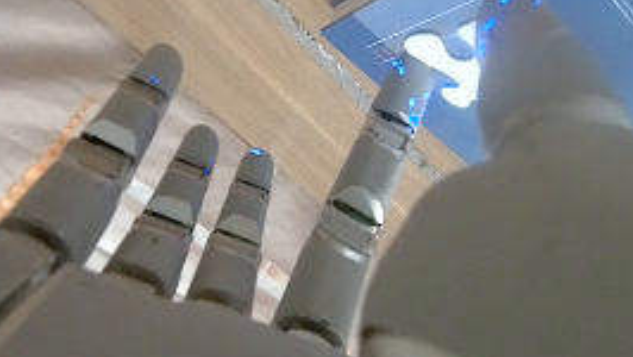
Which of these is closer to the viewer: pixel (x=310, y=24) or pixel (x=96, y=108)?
pixel (x=310, y=24)
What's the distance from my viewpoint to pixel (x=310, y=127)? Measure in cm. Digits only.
51.3
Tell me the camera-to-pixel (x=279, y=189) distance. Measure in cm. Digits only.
67.8
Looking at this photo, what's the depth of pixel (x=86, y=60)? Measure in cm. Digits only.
52.2
